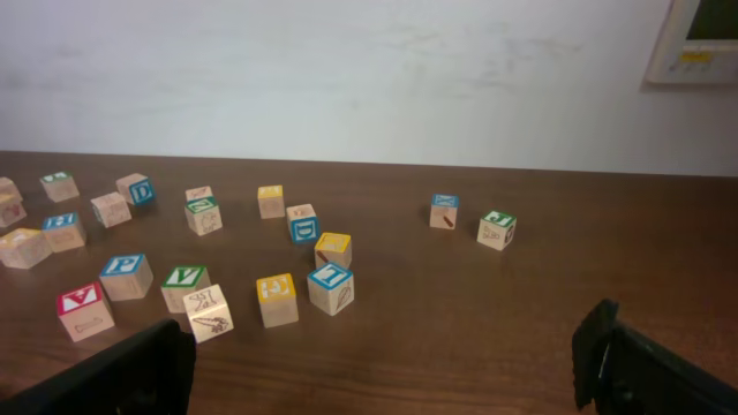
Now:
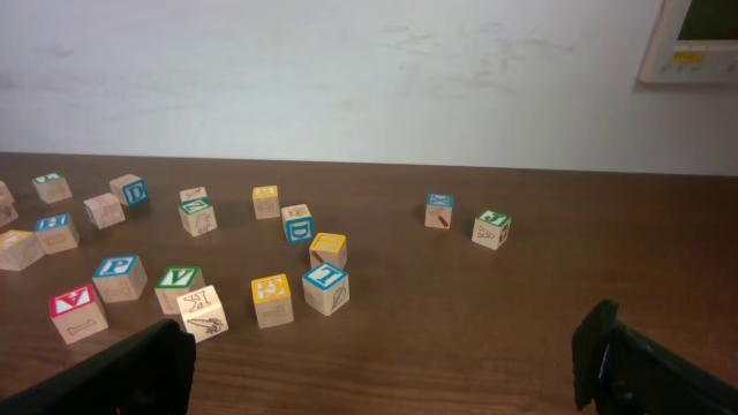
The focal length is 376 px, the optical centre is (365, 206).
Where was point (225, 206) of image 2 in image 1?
[230, 206]
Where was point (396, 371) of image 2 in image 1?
[400, 372]
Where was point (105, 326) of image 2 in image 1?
[111, 324]
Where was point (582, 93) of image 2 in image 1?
[589, 94]
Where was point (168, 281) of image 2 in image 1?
[174, 280]
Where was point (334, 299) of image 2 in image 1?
[339, 299]
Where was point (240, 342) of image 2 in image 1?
[245, 342]
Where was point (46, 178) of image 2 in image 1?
[54, 176]
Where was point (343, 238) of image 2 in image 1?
[348, 238]
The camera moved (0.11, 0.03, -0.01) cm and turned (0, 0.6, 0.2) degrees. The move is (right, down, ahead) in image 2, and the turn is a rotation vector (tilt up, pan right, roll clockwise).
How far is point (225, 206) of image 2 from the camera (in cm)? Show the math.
In image 1: (230, 206)
Lens distortion: small
With the camera's turn undone = (230, 206) rotated by (0, -0.6, -0.2) degrees = (226, 206)
Disparity in x = 226 - 225 = 1 px, too small to triangulate
Depth by eye ~ 51.0 cm
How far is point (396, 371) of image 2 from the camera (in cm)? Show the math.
In image 1: (400, 372)
Lens distortion: small
With the camera's turn undone = (400, 372) rotated by (0, -0.6, -0.2) degrees = (397, 372)
Disparity in x = 397 - 396 = 1 px, too small to triangulate
Depth by eye ~ 28.5 cm
